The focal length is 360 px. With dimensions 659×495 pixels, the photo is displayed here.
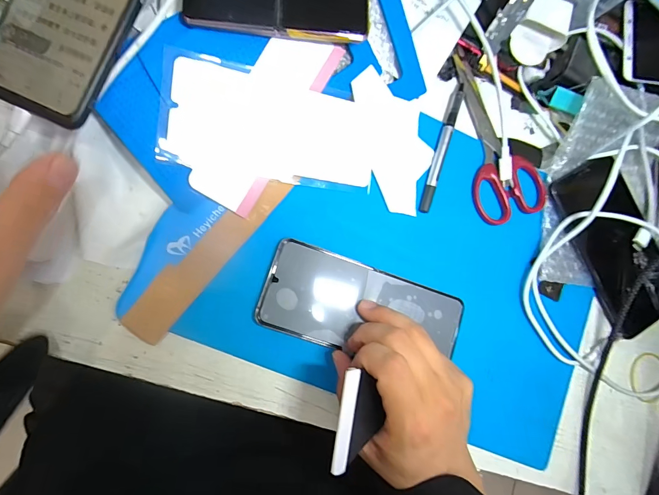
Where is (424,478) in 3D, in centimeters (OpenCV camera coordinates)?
(6.1, 14.8, 22.9)

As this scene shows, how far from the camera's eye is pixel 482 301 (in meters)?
0.334

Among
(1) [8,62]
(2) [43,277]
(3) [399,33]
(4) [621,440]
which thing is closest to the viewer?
(1) [8,62]

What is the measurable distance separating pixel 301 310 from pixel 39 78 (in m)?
0.219

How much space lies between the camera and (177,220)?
0.272m

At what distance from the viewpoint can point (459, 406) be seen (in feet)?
0.766

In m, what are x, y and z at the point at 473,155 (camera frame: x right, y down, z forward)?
(0.132, -0.084, 0.327)

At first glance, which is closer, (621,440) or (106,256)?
(106,256)

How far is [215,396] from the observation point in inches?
10.65

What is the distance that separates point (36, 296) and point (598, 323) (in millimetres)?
470

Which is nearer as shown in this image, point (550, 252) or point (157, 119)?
point (157, 119)

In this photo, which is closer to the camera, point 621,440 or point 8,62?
point 8,62

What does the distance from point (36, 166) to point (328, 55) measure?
0.205 m

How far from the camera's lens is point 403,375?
210 mm

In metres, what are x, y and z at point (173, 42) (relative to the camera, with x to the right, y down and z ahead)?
(-0.106, -0.138, 0.241)

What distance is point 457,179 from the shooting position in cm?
32.2

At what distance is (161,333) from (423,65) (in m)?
0.314

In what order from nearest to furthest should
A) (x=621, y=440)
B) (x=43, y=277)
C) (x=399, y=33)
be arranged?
(x=43, y=277) → (x=399, y=33) → (x=621, y=440)

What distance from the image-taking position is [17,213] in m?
0.174

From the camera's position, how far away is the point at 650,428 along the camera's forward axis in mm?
333

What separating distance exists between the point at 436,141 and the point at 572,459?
1.002 ft

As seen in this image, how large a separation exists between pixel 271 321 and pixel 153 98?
17.7 cm

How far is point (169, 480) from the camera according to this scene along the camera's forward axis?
370 mm
